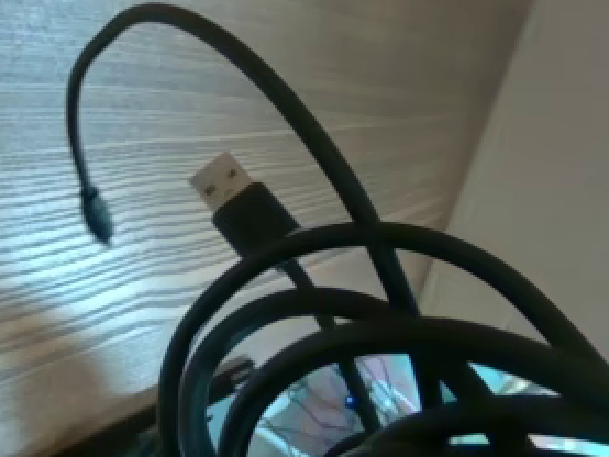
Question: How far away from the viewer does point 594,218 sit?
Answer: Point 594,218 sits about 0.874 m away.

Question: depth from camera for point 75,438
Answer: 0.491 m.

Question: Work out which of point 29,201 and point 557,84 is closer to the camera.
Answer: Point 29,201 is nearer.

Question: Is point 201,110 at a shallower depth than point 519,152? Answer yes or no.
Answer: yes

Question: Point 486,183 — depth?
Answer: Depth: 0.923 m.

